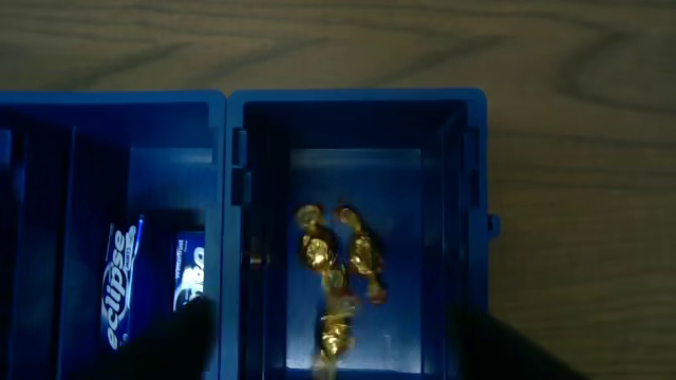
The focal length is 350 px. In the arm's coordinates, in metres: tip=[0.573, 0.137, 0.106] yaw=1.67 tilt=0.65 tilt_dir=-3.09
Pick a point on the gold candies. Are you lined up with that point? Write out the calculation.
Gold candies: at (338, 268)
Where the gripper would land if lowered straight down: (346, 251)
Gap right in the image ≈ -0.004 m
Gap up in the image ≈ -0.011 m
Image right, in the arm's axes = (cos(yaw), sin(yaw)) = (cos(1.67), sin(1.67)) = (-0.099, 0.995)
Image up, in the arm's axes = (-sin(yaw), cos(yaw)) = (-0.995, -0.099)
Move = gap right × image right + gap up × image up = -0.004 × (-0.099, 0.995) + (-0.011) × (-0.995, -0.099) = (0.011, -0.003) m
Target = tip + move = (0.573, 0.137) + (0.011, -0.003) = (0.584, 0.134) m
Distance to move = √(0.011² + (-0.003)²) = 0.011 m
Lined up (within 0.02 m)? 0.011 < 0.02, so yes
